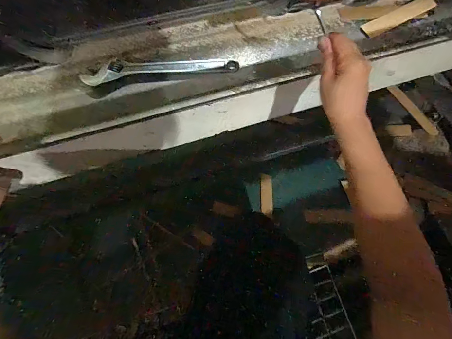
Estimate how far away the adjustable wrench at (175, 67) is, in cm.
53.7
